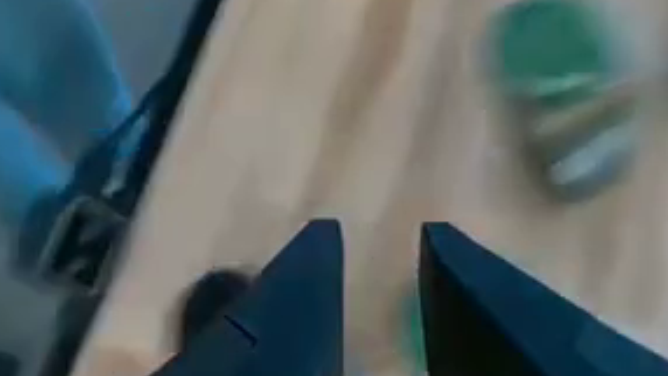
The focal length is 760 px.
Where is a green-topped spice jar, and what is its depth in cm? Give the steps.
Pixel: (557, 40)
Opposite edges: (513, 115), (624, 67)
Apparent size = √((624 − 513)² + (115 − 67)²) = 121 px
Actual size ≈ 4.4 cm
Depth = focal length × actual size ÷ apparent size = 760 × 4.4 ÷ 121 = 27.6 cm
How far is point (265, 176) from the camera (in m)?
0.421
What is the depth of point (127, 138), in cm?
45.9
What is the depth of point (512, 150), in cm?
37.4
